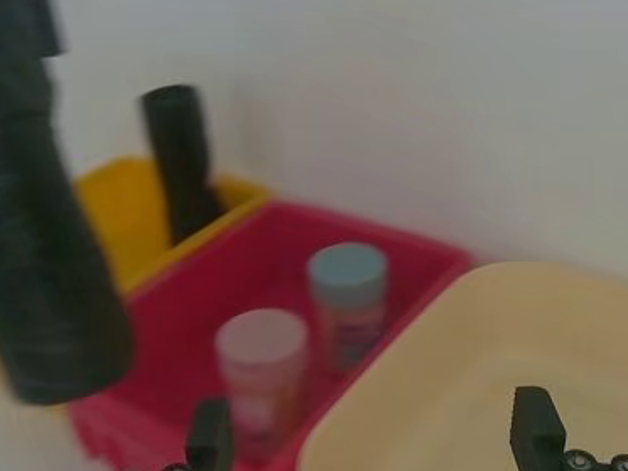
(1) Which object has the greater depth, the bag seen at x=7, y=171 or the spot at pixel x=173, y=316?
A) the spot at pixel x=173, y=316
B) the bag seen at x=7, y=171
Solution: A
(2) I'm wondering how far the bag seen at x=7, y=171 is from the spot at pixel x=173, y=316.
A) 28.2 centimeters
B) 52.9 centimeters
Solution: A
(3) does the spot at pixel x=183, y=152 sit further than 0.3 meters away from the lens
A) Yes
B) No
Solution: A
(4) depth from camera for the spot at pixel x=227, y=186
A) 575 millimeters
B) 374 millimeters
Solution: A
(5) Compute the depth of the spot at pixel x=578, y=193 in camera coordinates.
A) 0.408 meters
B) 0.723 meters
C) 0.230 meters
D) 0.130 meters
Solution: A
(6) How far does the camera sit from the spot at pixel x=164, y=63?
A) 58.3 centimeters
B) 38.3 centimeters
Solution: A
